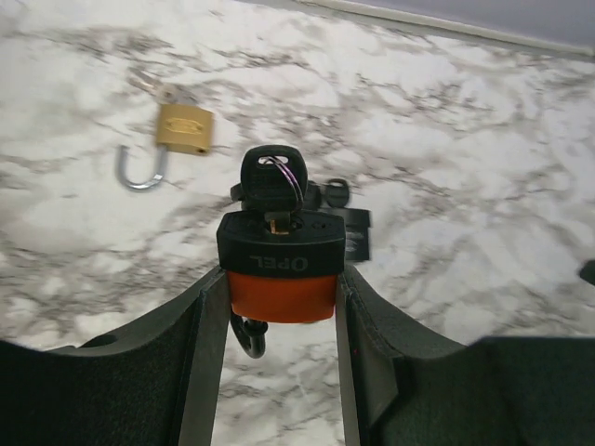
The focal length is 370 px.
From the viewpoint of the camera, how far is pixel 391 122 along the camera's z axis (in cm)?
41.7

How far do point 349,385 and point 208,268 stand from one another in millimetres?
221

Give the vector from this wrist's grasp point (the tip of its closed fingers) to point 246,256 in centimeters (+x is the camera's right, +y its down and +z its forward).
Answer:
(-1.2, -0.8, -2.2)

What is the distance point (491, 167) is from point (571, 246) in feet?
0.466

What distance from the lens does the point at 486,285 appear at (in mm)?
393

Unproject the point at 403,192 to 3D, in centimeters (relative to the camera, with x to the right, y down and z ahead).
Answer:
(11.1, -3.8, 39.3)

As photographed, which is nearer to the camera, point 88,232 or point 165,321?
point 165,321

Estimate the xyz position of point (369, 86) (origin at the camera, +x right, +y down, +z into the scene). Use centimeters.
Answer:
(8.0, -16.4, 42.2)

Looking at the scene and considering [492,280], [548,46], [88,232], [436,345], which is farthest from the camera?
[548,46]

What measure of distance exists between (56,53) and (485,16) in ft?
1.787

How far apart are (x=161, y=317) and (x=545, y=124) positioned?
1.910 ft

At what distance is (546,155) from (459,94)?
0.147 meters

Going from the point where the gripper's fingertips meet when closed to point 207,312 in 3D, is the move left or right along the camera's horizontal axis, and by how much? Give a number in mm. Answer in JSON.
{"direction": "left", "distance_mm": 20}

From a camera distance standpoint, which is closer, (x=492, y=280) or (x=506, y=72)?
(x=492, y=280)

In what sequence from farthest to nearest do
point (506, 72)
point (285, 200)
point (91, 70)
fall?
point (506, 72) → point (91, 70) → point (285, 200)

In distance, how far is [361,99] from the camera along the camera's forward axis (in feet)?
1.353

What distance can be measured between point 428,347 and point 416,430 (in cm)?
1.4

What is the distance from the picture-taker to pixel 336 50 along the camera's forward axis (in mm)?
423

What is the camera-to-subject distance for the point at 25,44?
1.033 ft

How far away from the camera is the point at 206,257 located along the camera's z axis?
1.019ft

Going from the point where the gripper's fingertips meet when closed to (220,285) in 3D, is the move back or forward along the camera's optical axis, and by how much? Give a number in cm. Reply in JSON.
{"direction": "back", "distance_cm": 2.5}

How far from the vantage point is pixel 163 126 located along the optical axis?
0.316 metres

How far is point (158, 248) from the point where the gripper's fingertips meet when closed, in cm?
18.7

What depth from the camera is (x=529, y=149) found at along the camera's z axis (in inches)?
18.80

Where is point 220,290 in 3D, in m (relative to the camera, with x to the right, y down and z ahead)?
(-0.027, 0.021, 0.124)

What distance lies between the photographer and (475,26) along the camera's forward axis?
519 mm
